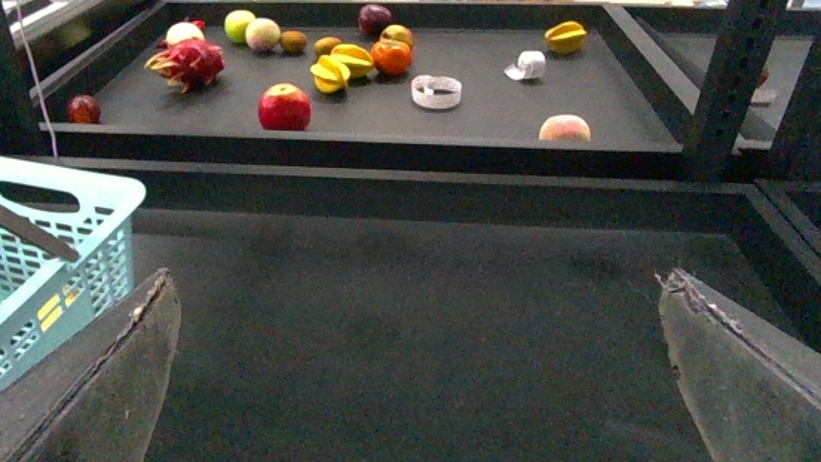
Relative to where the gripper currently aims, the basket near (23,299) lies 26 cm left and 25 cm down.
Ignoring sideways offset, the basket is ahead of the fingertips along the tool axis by 25 cm.
